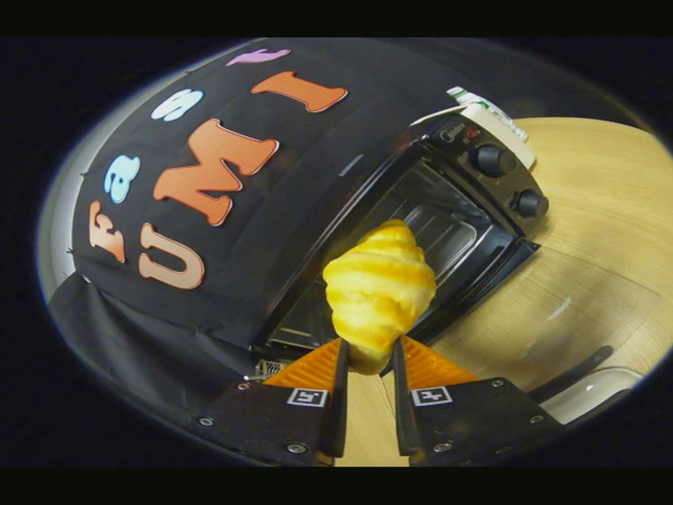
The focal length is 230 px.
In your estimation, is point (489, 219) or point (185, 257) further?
point (185, 257)

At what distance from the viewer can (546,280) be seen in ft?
0.49

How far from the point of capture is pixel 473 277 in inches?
8.05

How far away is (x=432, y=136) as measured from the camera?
13.8cm

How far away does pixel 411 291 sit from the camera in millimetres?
135

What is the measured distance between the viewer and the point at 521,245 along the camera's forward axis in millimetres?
171

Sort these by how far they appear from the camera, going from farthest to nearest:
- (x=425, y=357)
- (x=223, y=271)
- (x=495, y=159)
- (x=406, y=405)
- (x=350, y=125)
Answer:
(x=223, y=271) > (x=350, y=125) > (x=495, y=159) > (x=425, y=357) > (x=406, y=405)

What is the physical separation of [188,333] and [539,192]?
1196 millimetres

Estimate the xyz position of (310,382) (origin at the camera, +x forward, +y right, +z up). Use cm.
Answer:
(8.3, -1.3, -6.3)

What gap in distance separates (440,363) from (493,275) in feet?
0.50

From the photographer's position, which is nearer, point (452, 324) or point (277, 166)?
point (452, 324)

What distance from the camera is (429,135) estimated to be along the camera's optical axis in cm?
13.9

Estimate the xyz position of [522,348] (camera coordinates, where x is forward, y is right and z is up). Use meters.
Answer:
(0.137, 0.163, -0.099)

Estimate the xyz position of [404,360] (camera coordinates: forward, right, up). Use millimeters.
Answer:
(97, 31, -60)

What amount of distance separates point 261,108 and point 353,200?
0.61 m

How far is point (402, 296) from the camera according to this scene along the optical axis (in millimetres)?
133

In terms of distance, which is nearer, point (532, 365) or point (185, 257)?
point (532, 365)

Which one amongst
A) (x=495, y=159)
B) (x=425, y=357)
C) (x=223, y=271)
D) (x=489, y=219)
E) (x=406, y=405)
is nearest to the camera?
(x=406, y=405)

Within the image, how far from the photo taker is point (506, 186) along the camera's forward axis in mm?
148

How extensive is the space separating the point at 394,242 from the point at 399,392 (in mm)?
109

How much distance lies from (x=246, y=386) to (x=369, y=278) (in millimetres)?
97

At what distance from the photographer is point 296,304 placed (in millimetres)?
206

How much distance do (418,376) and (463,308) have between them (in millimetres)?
161
